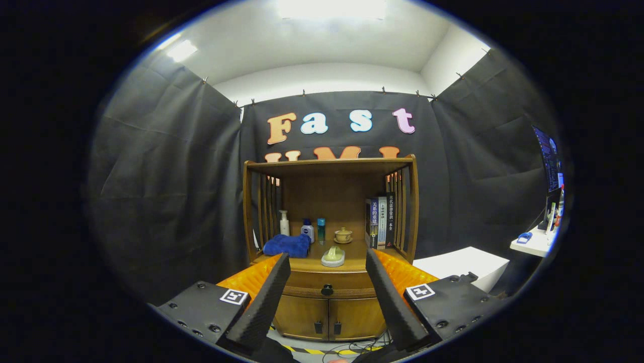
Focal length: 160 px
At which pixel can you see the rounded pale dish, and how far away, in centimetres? (333, 257), 50.9 centimeters
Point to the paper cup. I can't see the paper cup here.
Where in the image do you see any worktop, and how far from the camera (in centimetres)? (356, 257), 58.0 centimeters
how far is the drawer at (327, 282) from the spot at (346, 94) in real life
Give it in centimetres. Approximately 183.7 centimeters.
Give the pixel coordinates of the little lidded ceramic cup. (343, 235)
